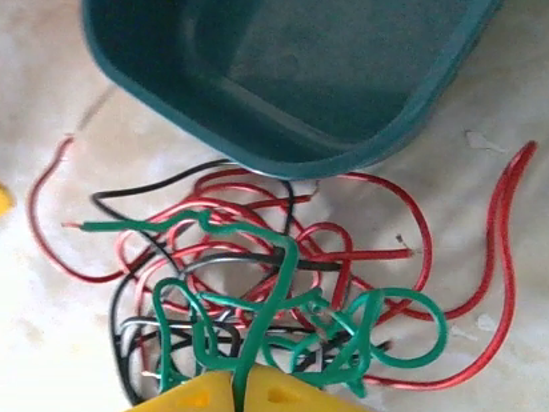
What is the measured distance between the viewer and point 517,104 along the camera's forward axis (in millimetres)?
214

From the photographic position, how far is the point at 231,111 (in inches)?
9.75

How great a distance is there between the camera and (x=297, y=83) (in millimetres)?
249

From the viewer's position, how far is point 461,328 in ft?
0.71

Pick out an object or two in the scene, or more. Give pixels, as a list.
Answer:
- green cable (264, 308)

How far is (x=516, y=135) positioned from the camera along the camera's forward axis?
0.21 m

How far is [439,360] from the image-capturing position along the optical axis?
0.22 metres

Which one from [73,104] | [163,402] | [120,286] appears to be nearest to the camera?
[163,402]

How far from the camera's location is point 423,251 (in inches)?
8.83

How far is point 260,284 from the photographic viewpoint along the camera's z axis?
0.25 meters

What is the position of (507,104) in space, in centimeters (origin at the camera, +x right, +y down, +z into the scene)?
(9.2, -4.0, 21.5)

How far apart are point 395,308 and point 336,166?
81 millimetres

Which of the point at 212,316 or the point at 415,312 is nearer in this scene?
the point at 415,312

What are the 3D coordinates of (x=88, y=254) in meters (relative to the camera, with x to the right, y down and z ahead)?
(-0.109, 0.028, 0.299)

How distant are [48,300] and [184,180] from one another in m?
0.12

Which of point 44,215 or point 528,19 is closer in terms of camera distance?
point 528,19

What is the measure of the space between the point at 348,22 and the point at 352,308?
128mm

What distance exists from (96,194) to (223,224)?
0.311 feet
